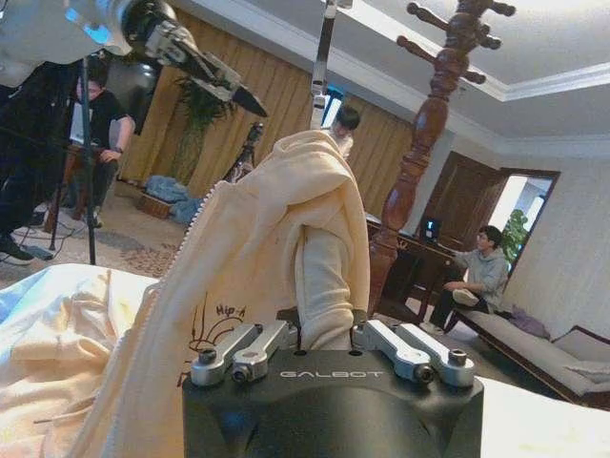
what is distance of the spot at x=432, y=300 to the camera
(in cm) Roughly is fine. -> 400 cm
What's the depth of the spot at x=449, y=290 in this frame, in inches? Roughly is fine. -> 145 in
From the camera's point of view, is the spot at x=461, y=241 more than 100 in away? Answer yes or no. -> yes
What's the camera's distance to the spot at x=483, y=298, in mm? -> 3656 mm
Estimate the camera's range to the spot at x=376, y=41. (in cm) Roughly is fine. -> 359 cm
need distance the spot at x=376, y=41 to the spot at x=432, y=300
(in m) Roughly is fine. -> 2.69 m
